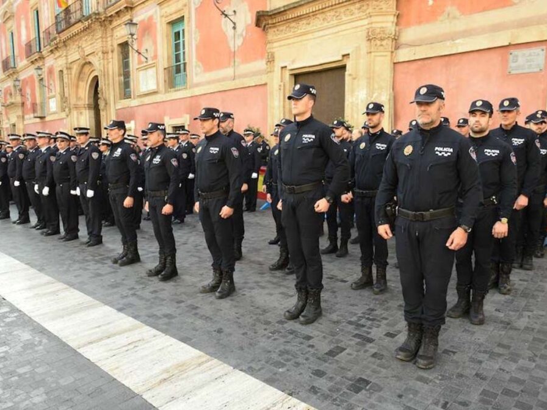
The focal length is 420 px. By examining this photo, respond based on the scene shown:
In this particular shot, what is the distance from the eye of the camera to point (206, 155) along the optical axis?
4905mm

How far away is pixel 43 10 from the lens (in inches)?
1071

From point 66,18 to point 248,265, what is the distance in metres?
24.3

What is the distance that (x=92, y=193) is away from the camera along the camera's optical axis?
7303mm

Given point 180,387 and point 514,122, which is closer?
point 180,387

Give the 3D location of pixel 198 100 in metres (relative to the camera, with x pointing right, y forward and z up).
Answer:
(-2.92, 16.18, 4.04)

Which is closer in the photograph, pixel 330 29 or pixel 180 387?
pixel 180 387

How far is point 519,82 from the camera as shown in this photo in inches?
316

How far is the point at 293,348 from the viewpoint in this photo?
3592mm

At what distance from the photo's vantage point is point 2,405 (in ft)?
9.45

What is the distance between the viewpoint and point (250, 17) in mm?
13546

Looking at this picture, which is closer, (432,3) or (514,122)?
(514,122)

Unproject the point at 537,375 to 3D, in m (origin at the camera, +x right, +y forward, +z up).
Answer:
(1.95, 3.10, -1.26)

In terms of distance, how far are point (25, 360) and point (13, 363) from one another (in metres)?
0.09

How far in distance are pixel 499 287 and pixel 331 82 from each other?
26.8 ft

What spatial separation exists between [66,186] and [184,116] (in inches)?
366

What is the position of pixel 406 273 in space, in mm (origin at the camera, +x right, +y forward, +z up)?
(1079, 3392, -556)

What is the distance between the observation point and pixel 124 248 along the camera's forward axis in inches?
257

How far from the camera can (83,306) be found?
4656mm

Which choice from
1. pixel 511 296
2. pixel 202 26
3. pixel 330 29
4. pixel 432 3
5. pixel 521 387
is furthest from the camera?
pixel 202 26

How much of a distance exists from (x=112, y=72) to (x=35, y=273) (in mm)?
17550

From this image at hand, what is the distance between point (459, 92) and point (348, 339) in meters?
7.06

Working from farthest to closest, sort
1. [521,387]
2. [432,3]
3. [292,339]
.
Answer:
[432,3] > [292,339] > [521,387]
